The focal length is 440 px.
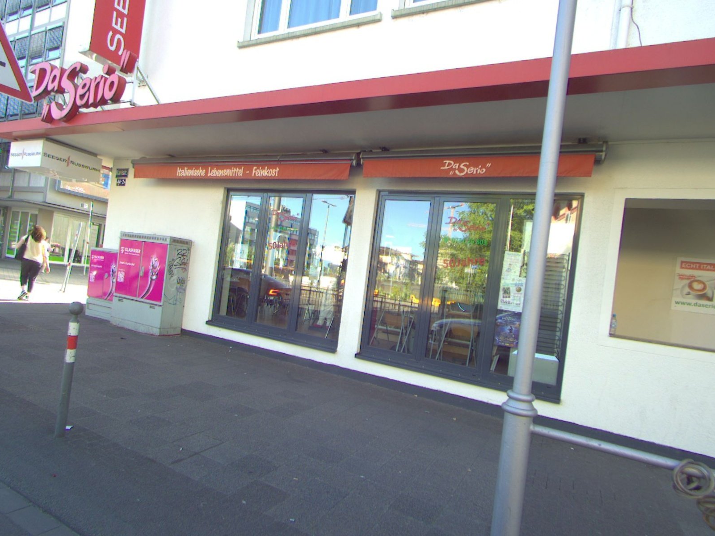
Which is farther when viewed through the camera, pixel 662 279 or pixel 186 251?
pixel 186 251

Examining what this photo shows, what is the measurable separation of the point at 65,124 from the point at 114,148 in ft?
3.43

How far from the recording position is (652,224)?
673 cm

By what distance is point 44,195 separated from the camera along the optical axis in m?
23.7

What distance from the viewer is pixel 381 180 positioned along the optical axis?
21.2 feet

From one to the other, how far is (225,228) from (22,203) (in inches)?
782

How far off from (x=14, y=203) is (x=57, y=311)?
1738 cm

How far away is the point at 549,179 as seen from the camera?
205 cm

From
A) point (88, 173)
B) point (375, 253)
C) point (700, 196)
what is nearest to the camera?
point (700, 196)

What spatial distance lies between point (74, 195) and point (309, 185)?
2379 cm

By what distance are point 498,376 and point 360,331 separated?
1.97 m

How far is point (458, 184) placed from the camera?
598 centimetres

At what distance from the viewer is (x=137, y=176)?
328 inches

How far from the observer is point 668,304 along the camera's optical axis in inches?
257

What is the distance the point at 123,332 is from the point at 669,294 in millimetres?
8765

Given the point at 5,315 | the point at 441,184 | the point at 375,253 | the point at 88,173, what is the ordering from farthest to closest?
the point at 88,173 > the point at 5,315 > the point at 375,253 > the point at 441,184

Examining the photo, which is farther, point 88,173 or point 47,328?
point 88,173

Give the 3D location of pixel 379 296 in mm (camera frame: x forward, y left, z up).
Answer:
(6801, -334, -431)

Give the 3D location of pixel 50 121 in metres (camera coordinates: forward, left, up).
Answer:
(7.52, 5.37, 2.46)

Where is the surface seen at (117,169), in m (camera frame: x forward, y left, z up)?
(9.26, 5.16, 2.03)

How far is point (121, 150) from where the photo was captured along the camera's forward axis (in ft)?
27.6

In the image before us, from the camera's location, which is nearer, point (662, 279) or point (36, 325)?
point (662, 279)

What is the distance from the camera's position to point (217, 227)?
786 cm
